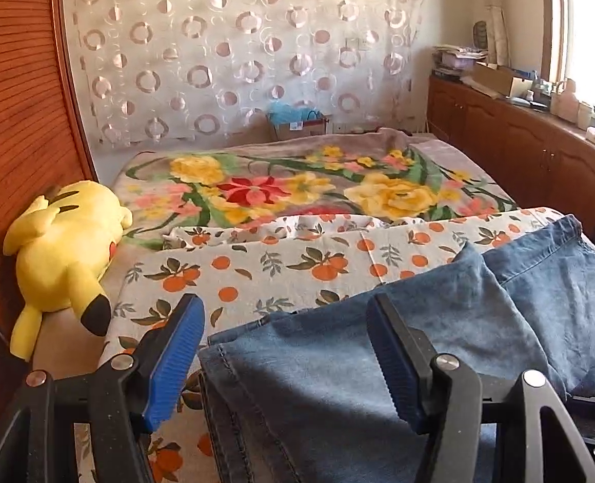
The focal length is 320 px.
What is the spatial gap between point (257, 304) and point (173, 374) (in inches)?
8.32

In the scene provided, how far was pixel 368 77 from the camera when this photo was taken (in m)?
1.744

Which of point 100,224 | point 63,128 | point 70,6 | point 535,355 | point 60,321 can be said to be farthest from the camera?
point 70,6

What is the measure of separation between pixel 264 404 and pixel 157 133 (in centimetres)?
190.6

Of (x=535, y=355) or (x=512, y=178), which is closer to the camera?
(x=535, y=355)

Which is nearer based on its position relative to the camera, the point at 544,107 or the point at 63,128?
the point at 63,128

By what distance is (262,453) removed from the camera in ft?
0.515

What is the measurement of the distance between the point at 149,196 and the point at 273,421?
880 mm

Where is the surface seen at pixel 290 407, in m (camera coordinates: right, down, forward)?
(-0.003, 0.092, 0.160)

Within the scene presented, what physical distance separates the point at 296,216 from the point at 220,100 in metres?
1.277

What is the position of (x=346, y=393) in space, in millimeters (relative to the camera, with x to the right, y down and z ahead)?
(28, 87, 166)

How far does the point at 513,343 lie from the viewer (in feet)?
0.667

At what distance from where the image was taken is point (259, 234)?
682 millimetres

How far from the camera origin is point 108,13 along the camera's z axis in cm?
118.6

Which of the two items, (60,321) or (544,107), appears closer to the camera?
(60,321)

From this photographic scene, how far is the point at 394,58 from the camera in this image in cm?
168.0

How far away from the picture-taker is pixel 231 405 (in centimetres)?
16.9

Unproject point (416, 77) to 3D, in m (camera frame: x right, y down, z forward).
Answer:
(0.790, -1.056, 1.777)

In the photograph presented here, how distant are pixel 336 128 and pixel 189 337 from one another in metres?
1.968

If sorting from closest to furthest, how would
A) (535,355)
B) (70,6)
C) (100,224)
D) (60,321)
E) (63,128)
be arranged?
(535,355)
(60,321)
(100,224)
(63,128)
(70,6)

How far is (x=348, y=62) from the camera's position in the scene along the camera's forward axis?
1.685 meters

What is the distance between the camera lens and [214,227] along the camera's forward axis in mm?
757

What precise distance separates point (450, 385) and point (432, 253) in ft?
0.977
